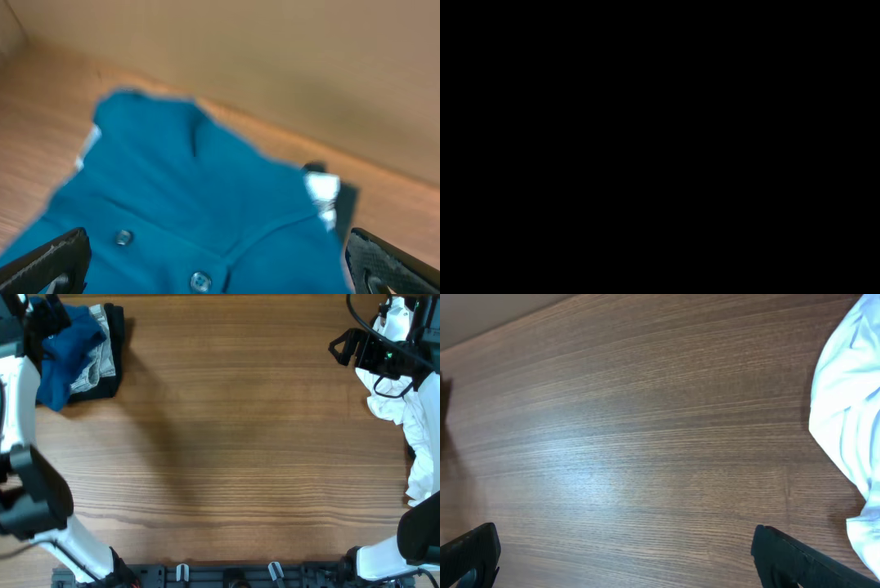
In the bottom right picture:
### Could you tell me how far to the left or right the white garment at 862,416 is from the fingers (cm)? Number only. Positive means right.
20.7

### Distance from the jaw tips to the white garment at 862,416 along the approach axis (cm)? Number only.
15.3

